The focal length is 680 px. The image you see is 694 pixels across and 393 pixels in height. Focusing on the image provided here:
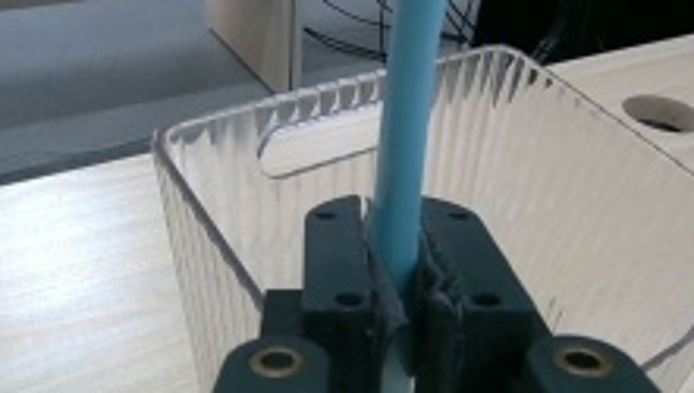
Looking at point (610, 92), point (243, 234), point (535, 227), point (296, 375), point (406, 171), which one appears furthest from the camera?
point (610, 92)

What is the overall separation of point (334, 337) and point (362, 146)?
11.1 cm

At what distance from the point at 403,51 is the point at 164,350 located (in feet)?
0.632

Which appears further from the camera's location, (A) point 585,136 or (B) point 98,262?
(B) point 98,262

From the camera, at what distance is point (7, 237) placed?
11.61 inches

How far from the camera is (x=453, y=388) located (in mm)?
78

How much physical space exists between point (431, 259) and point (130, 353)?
0.605 ft

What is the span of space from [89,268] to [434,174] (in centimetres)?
15.7

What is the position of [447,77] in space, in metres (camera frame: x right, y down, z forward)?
(0.028, -0.033, 0.192)

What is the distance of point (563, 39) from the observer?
1476mm

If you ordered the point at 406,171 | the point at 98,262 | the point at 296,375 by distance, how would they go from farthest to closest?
the point at 98,262, the point at 406,171, the point at 296,375

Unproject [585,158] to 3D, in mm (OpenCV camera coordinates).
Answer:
(64, -10, 184)

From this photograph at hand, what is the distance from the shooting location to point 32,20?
2.209 meters

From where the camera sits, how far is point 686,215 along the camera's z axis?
6.41 inches

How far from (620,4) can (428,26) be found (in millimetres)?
1487

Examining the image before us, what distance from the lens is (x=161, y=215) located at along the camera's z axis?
1.033 ft

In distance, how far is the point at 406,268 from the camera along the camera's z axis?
0.093 m

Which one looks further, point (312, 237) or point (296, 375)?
point (312, 237)

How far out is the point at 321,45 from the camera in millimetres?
2101

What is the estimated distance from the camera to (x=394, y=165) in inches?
3.55

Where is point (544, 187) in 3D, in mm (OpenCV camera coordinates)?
(57, -3, 198)

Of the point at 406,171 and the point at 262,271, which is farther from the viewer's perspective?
the point at 262,271

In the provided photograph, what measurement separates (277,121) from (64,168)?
4.870ft
